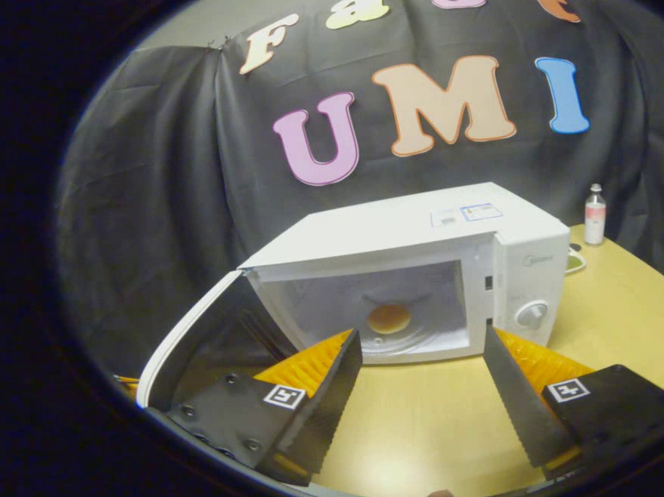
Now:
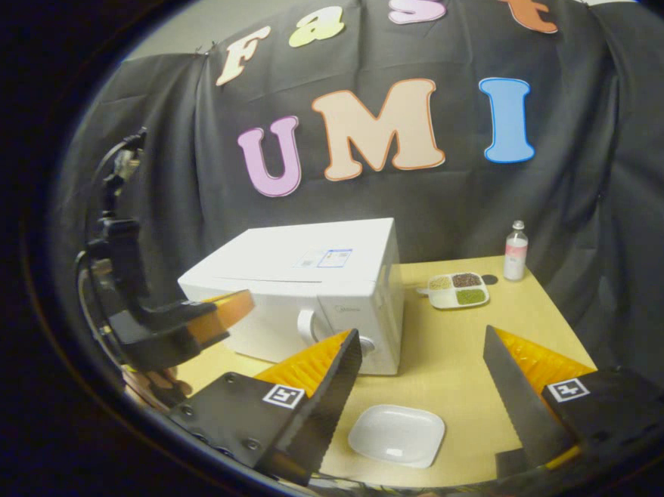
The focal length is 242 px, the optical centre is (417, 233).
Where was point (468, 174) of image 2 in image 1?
[538, 145]
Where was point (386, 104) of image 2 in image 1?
[453, 77]
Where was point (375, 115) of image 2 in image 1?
[443, 87]
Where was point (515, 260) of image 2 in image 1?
[597, 222]
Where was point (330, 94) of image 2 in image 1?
[392, 67]
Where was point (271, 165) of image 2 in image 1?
[319, 149]
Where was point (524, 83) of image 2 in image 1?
[570, 63]
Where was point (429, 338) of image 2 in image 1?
hidden
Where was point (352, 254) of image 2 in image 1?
[495, 206]
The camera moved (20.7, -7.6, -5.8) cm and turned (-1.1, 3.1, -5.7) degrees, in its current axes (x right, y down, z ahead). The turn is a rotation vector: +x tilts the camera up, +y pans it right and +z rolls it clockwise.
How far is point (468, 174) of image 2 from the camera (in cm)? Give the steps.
Match in image 1: (538, 145)
Lens distortion: too large to triangulate
Estimated depth ≈ 69.2 cm
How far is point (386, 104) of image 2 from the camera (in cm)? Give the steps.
Match in image 1: (453, 77)
Lens distortion: too large to triangulate
Estimated depth ≈ 59.7 cm
